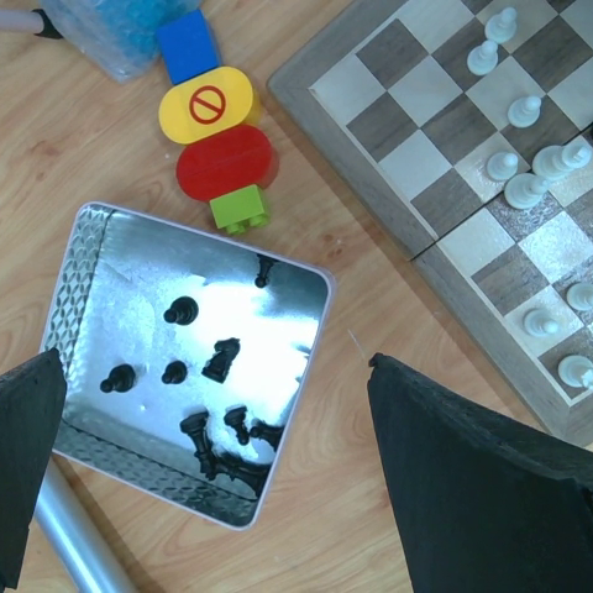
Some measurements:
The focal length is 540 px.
The embossed metal tray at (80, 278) sits 38 cm from the camera.
Compared with the jaws, the embossed metal tray is off to the left.
